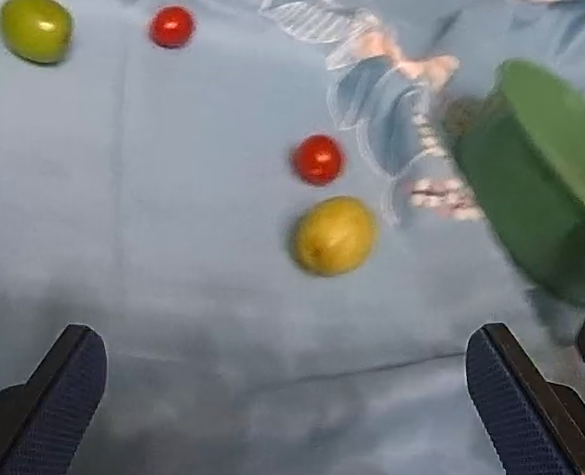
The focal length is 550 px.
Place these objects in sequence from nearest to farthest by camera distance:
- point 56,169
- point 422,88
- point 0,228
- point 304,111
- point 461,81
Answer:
point 0,228 < point 56,169 < point 304,111 < point 422,88 < point 461,81

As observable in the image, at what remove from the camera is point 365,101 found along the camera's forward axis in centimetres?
36.1

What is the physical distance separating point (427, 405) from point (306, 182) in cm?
14.0

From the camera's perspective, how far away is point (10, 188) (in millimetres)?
207

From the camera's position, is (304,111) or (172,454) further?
(304,111)

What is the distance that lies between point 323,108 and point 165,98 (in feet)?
0.37

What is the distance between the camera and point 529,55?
2.232ft

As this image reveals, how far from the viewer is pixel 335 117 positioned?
358 millimetres

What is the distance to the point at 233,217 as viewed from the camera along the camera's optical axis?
260 mm

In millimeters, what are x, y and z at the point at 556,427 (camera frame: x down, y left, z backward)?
(31, -42, -77)

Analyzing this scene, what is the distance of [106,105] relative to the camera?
265mm

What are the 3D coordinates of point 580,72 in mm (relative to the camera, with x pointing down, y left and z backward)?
(-239, -436, -721)

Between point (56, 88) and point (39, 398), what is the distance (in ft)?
0.70

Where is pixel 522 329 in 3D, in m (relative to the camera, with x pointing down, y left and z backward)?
(0.048, -0.116, -0.260)

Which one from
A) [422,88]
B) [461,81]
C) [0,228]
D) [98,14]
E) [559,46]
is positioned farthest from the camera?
[559,46]

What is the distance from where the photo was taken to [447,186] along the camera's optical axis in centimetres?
30.8

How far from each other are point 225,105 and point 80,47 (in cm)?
9.1

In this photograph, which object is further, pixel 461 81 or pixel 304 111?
pixel 461 81

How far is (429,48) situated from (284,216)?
0.995ft

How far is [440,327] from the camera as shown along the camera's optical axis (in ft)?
0.88

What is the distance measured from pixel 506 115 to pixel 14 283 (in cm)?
29.0

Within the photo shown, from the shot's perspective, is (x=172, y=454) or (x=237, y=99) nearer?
(x=172, y=454)

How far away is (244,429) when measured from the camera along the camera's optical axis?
0.19 m
